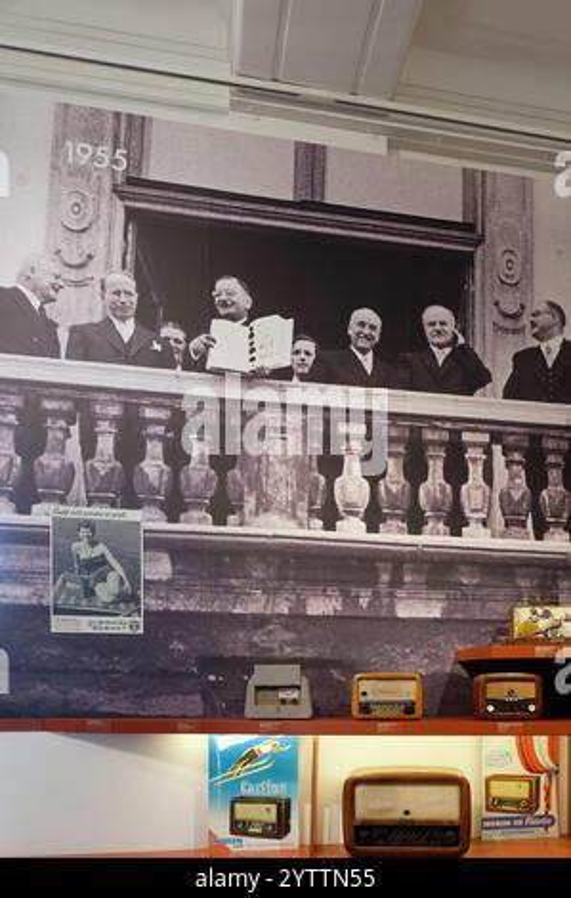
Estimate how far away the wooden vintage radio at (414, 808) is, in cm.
278.1
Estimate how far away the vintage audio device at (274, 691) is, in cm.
291.2
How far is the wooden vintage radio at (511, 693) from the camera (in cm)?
293.9
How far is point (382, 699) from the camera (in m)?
2.92
